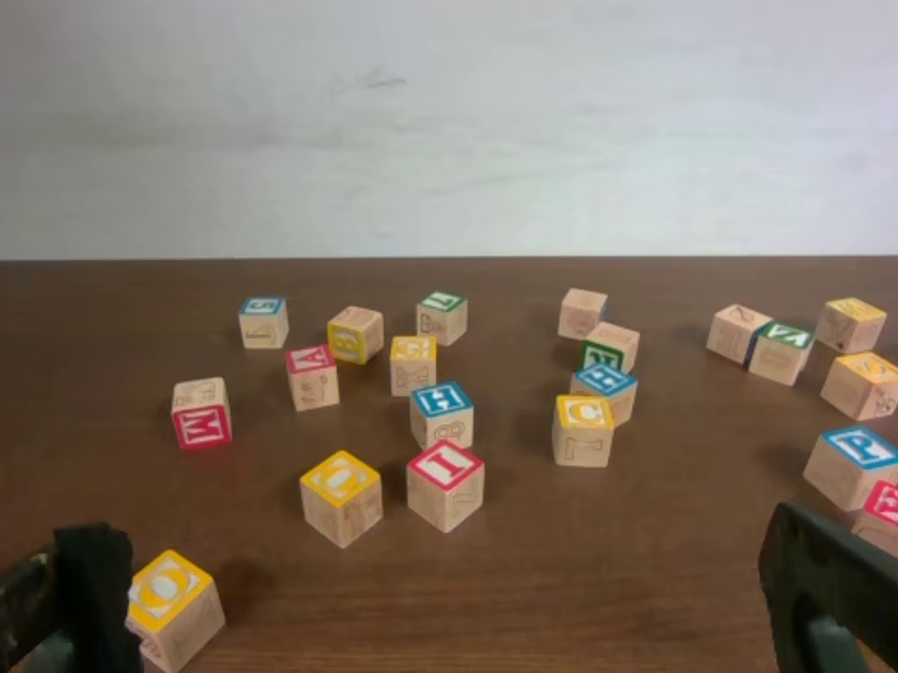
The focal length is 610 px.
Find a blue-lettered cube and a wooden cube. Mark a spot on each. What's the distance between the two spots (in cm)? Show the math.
Blue-lettered cube: at (857, 460), depth ≈ 31.9 cm
Wooden cube: at (446, 473), depth ≈ 31.1 cm
Gap in the image plane ≈ 21.9 cm
Depth gap = 31.9 − 31.1 = 0.8 cm
Total distance = √(gap in the image plane² + depth gap²) = √(21.9² + 0.8²) = 21.9 cm
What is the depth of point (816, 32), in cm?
52.6
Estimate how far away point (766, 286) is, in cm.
56.8
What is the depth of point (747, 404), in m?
0.41
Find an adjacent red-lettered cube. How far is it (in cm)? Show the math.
Position in the image: (199, 395)
Edge pixels: (195, 382), (207, 448)
Span in pixels = √((207 − 195)² + (448 − 382)²) = 67 px
Actual span ≈ 4.2 cm
Depth = focal length × actual span ÷ span in pixels = 610 × 4.2 ÷ 67 = 38.2 cm
